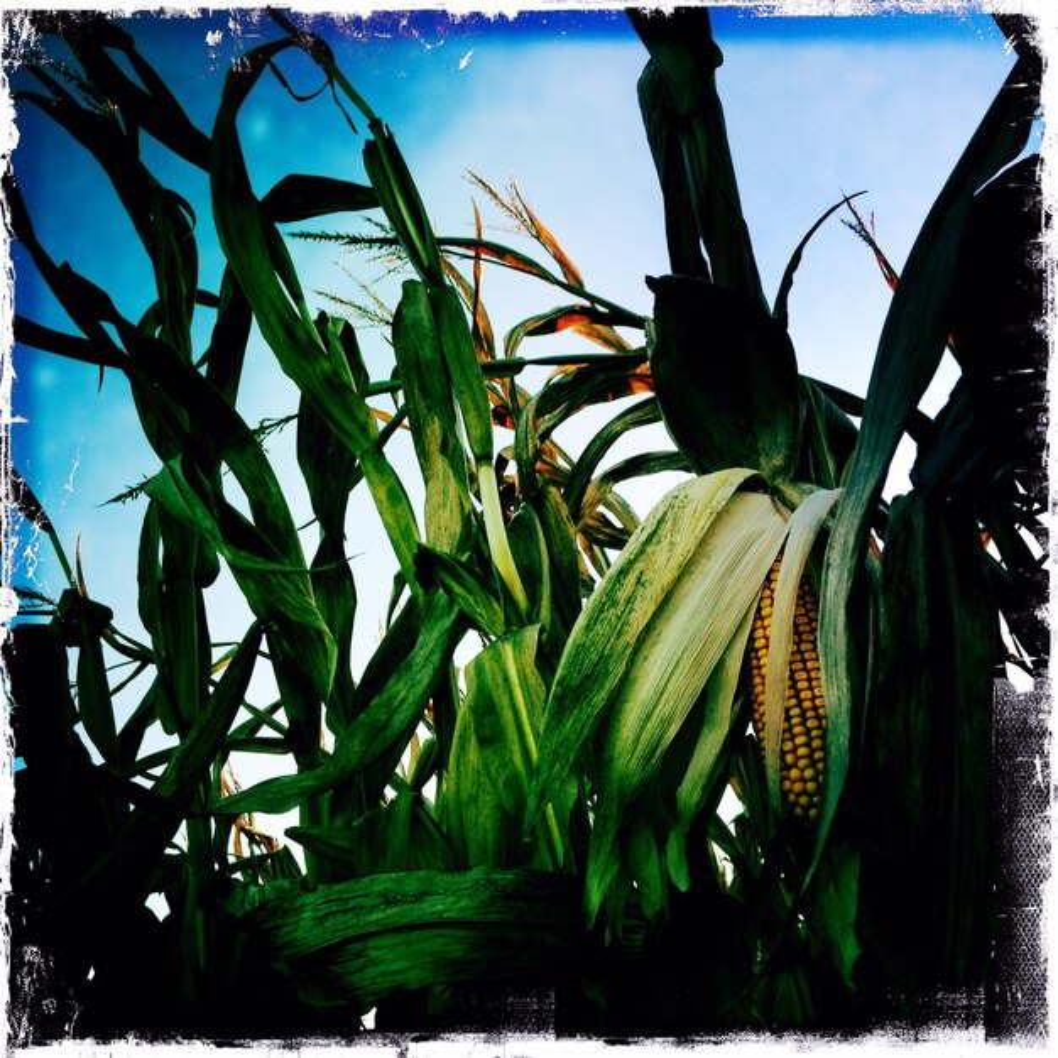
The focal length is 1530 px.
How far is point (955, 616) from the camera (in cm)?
98.4
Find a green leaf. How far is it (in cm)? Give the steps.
Position in the image: (898, 399)
Opposite edges: (810, 872), (1019, 61)
Span in the image = √((1019 − 810)² + (872 − 61)²) = 837 px
Actual span ≈ 55.0 cm
Depth = focal length × actual span ÷ span in the image = 1530 × 55.0 ÷ 837 = 100.5 cm
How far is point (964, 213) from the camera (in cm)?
101.2
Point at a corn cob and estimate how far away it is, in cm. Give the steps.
Position in the image: (796, 697)
Opposite edges: (779, 558), (807, 818)
Span in the image = √((807 − 779)² + (818 − 558)²) = 262 px
Actual span ≈ 16.7 cm
Depth = focal length × actual span ÷ span in the image = 1530 × 16.7 ÷ 262 = 97.5 cm
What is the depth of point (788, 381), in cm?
107.4
